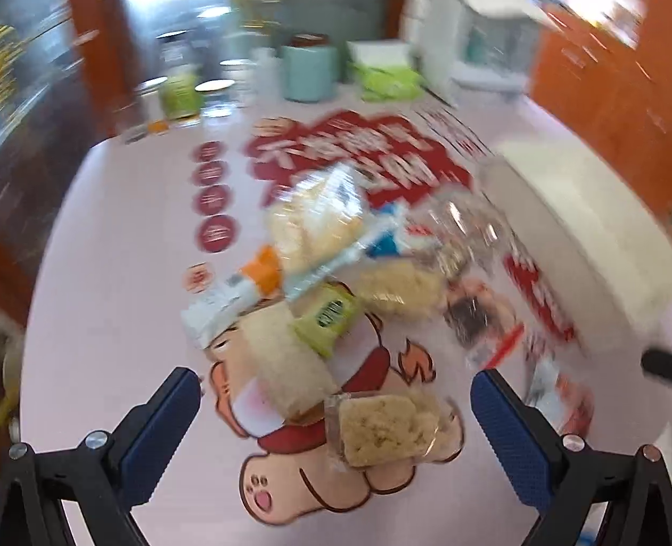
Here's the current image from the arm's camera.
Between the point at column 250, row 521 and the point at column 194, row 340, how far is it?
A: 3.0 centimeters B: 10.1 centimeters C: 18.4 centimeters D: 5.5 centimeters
C
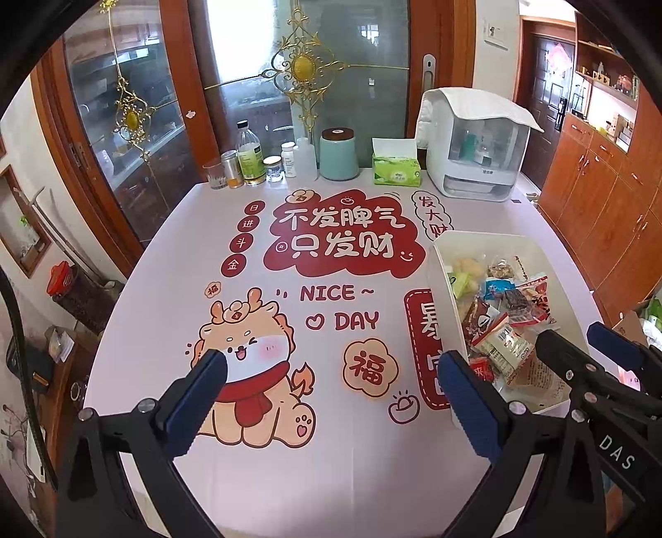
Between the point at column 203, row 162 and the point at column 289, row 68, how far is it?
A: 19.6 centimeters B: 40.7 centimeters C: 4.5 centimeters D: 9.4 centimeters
B
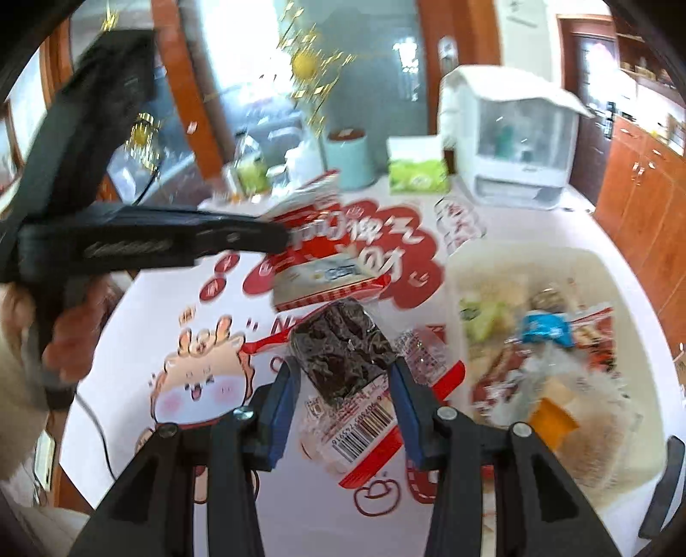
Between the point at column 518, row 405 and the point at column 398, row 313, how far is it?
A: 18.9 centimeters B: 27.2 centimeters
A
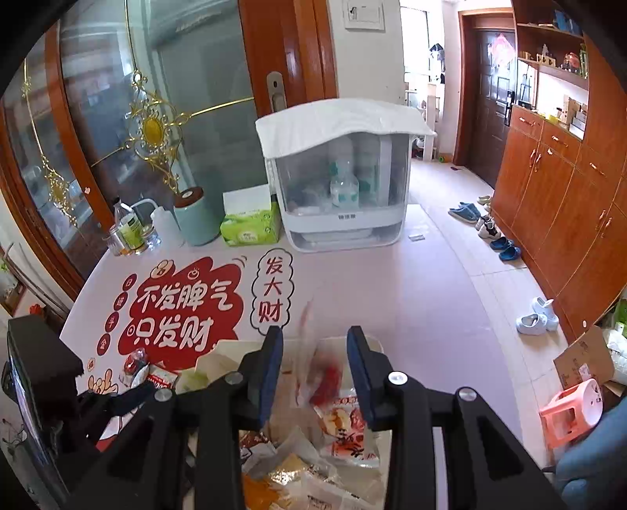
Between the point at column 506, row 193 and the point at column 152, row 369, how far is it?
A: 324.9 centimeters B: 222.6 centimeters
B
